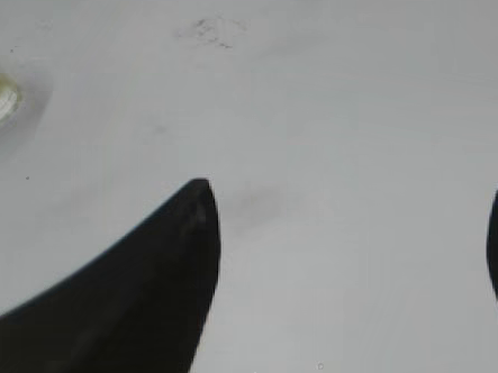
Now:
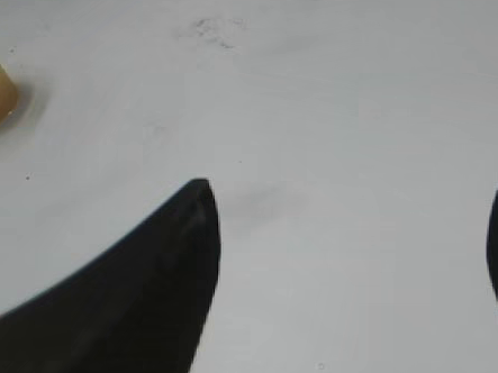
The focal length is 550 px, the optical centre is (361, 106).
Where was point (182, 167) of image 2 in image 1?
[182, 168]
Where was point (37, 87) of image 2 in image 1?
[36, 88]
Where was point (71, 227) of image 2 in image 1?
[71, 227]
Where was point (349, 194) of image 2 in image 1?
[348, 195]
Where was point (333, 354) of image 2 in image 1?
[332, 354]
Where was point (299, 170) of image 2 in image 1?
[298, 170]
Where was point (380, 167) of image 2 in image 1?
[379, 168]
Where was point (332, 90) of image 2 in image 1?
[331, 90]
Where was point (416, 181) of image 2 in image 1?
[415, 181]
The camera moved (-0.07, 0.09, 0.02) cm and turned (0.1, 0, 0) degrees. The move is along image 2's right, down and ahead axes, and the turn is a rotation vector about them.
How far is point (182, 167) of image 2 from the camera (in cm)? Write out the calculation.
In image 1: (182, 168)
Lens distortion: small
Without the rotation = (182, 168) rotated by (-0.1, 0, 0) degrees = (182, 169)
Shift in y = 169 - 167 = 2 px, too small to triangulate
Depth ≈ 40.2 cm
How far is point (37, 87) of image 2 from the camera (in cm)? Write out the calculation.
In image 1: (36, 88)
Lens distortion: small
Without the rotation = (36, 88) rotated by (-0.1, 0, 0) degrees = (36, 89)
Shift in y = 89 - 87 = 2 px, too small to triangulate
Depth ≈ 46.6 cm
